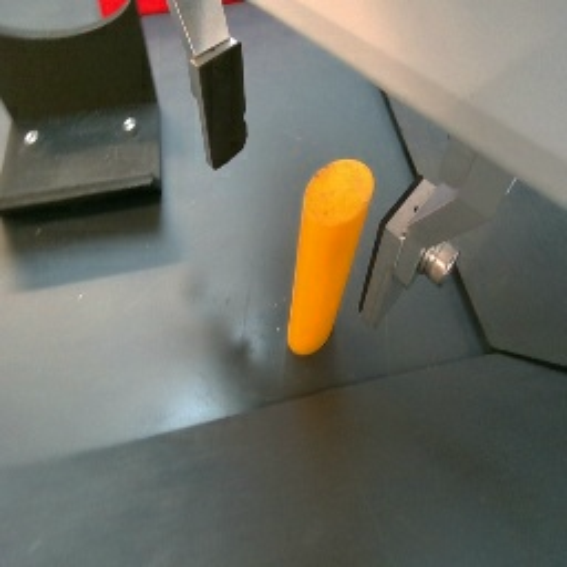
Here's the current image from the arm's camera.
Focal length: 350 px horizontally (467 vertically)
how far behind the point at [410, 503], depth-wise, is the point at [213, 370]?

Around 3.3 inches.

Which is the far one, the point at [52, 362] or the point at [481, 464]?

The point at [52, 362].

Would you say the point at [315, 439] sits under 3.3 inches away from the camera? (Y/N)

N.

